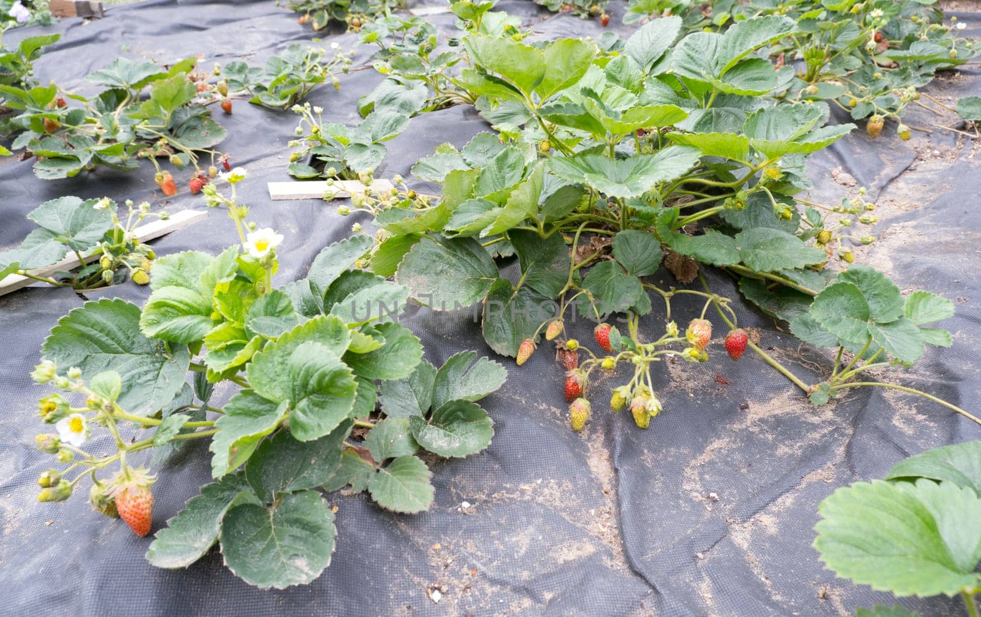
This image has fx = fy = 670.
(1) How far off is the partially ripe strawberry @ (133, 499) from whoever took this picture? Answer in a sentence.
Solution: The z-distance from the camera to the partially ripe strawberry @ (133, 499) is 40.8 cm.
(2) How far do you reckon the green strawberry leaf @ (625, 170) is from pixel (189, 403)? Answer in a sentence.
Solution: The 3D distance between the green strawberry leaf @ (625, 170) and pixel (189, 403) comes to 36.2 cm.
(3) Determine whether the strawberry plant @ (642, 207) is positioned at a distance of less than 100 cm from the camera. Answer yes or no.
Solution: Yes
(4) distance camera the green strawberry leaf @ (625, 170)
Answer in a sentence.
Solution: The distance between the camera and the green strawberry leaf @ (625, 170) comes out to 51.1 cm.
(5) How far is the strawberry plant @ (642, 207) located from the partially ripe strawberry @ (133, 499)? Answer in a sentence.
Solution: Measured in 3D, the distance from the strawberry plant @ (642, 207) to the partially ripe strawberry @ (133, 499) is 43.6 cm.
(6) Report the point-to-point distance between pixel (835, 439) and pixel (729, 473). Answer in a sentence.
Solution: The distance from pixel (835, 439) to pixel (729, 473) is 9.3 cm.
